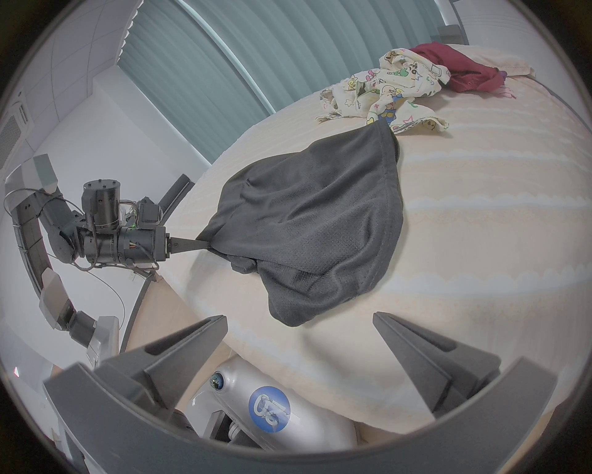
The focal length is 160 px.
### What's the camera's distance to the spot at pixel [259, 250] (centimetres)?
16 centimetres

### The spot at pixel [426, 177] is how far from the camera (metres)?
0.13 metres

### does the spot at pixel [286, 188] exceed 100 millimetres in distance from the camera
yes

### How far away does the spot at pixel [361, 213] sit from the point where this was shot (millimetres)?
134 millimetres

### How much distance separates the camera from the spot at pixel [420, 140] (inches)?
6 inches

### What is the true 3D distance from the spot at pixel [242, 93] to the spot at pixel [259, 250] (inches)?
79 inches

